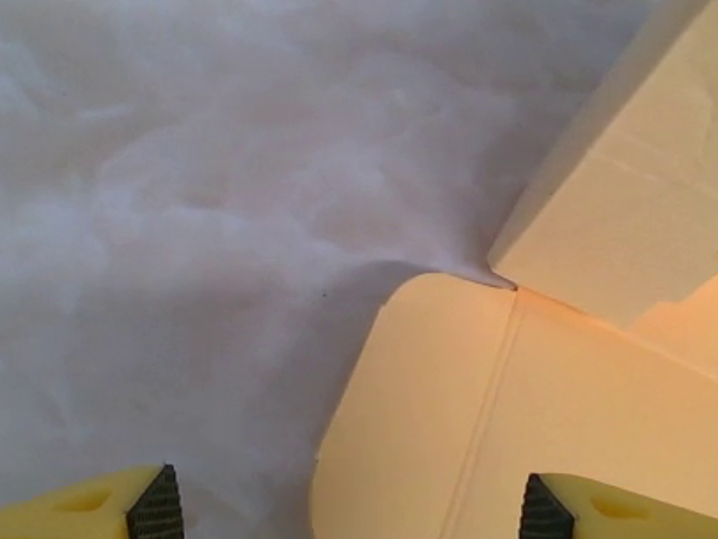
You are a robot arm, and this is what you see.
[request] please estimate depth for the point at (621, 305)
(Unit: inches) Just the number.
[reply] 7.1
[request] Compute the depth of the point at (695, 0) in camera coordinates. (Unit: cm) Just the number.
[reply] 11.8
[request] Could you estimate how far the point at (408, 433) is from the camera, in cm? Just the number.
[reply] 16.8
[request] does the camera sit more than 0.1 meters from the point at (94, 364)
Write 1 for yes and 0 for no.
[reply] 1
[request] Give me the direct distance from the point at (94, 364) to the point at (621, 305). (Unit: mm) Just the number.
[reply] 130
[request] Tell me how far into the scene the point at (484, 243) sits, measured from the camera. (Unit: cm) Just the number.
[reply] 19.7
